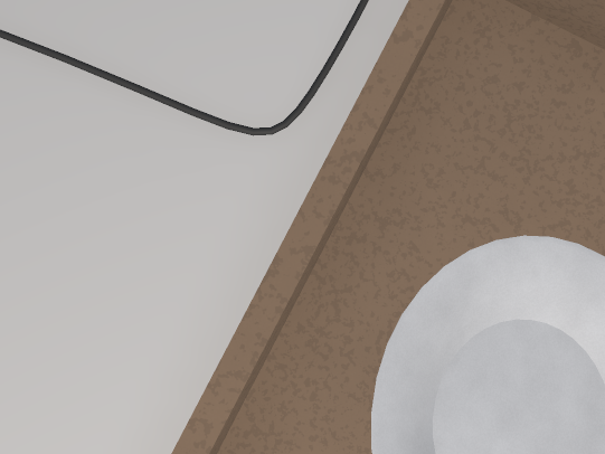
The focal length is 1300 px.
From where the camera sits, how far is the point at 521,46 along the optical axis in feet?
2.164

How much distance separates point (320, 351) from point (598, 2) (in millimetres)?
212

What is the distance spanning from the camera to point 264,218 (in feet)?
2.135

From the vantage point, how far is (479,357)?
1.888ft

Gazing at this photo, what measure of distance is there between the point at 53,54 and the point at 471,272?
0.243 metres

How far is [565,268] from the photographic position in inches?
23.12

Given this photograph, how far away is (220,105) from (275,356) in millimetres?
129

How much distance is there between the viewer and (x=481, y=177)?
25.66 inches

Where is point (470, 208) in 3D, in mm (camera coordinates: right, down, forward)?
(84, -9, 650)

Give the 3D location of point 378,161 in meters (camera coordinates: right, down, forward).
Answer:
(0.038, -0.033, 0.652)

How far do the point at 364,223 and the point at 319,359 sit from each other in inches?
2.80

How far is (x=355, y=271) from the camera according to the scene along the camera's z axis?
64.5 cm

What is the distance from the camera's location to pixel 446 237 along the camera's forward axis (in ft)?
2.126

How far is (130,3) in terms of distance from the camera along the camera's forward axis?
0.662m

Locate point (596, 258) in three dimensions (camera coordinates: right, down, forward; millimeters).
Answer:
(133, 14, 591)

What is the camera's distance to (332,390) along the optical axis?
2.096 feet
